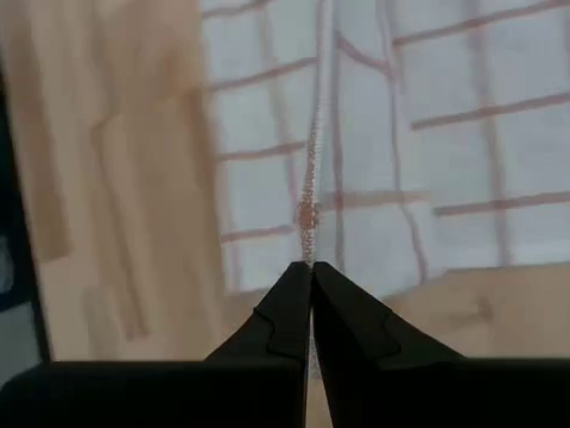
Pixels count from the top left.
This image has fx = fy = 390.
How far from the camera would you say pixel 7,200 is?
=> The camera is 40.5 centimeters from pixel 7,200.
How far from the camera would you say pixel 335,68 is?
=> The camera is 30.0 centimeters from pixel 335,68.
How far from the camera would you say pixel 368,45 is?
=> The camera is 29.4 centimeters from pixel 368,45.
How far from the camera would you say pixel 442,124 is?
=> The camera is 27.9 centimeters from pixel 442,124.
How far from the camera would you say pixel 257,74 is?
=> The camera is 32.2 centimeters from pixel 257,74.
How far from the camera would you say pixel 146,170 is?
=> The camera is 35.1 centimeters from pixel 146,170.
